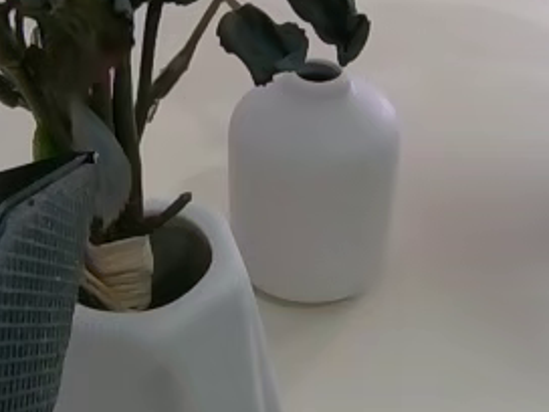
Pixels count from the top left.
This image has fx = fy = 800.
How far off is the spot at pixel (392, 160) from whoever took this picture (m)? Looks like 0.329 m.
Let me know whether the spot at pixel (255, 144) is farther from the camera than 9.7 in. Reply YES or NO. YES
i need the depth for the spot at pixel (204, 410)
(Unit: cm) It's roughly 17.1 cm from the lens.
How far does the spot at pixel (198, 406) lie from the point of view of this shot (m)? Somewhere near 0.170 m.
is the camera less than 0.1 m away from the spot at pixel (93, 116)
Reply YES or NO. NO
